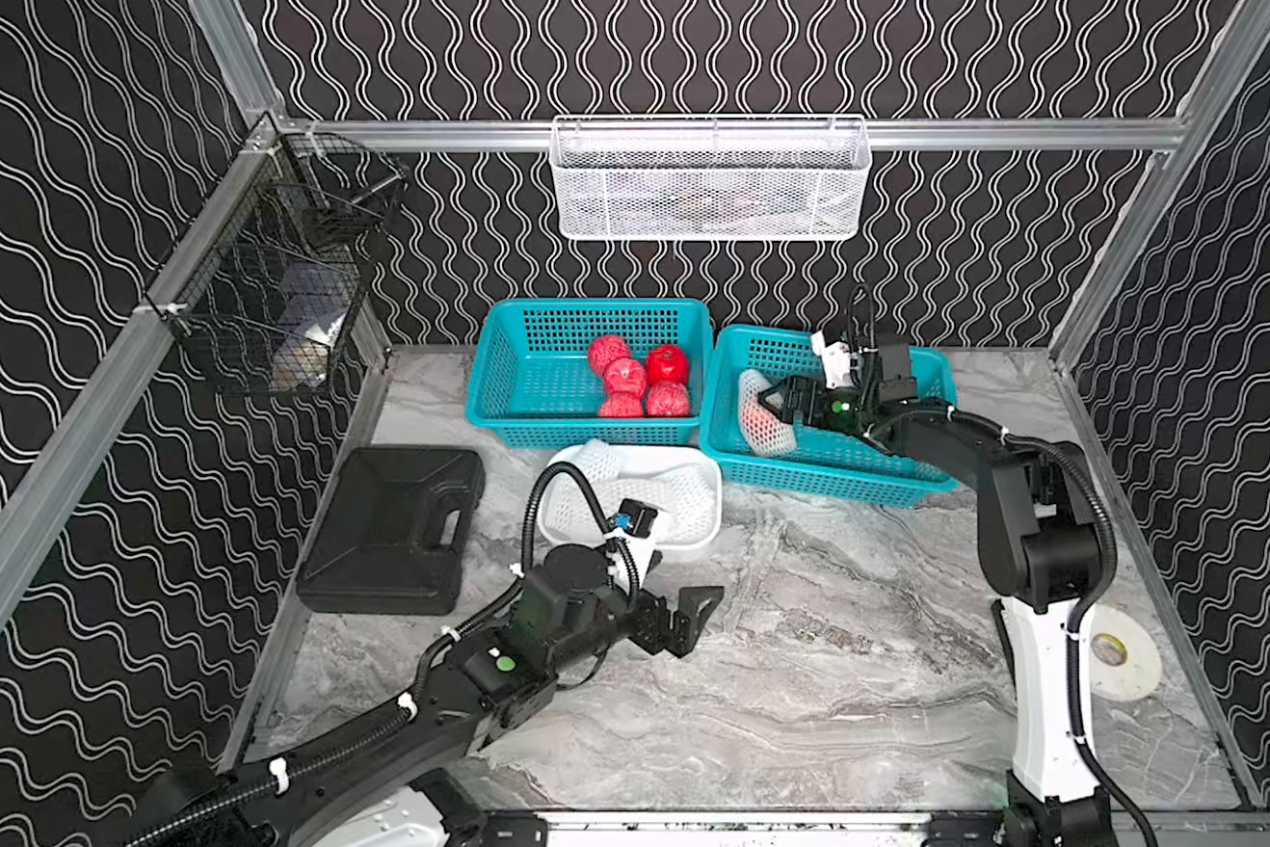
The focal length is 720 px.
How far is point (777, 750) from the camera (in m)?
0.834
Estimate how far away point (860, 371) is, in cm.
90.2
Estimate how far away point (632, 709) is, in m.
0.858
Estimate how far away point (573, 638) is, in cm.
65.8
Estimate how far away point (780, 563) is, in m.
0.980
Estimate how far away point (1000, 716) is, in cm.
85.8
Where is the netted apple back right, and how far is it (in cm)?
(605, 351), 113.7 cm
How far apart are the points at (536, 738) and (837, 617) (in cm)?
40.3
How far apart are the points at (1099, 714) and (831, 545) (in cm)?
36.9
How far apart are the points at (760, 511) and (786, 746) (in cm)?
31.9
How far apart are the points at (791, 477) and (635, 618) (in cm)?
36.7
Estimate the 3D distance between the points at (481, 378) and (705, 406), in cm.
33.4
